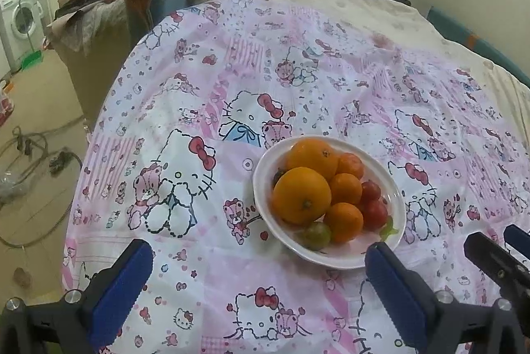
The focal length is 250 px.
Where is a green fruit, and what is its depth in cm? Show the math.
Location: (317, 234)
Edge pixels: (302, 245), (329, 229)
Size in the image = sqrt((329 - 302)^2 + (245 - 229)^2) = 31 px
Real size ≈ 3.3 cm
Depth = focal length * real size / size in the image = 250 * 3.3 / 31 = 26.6 cm
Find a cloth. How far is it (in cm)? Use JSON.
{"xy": [298, 318], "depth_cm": 20.9}
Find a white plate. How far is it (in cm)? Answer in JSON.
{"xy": [394, 194], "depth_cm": 30.2}
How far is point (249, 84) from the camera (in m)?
0.440
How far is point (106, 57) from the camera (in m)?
0.608
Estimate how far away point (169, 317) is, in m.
0.181
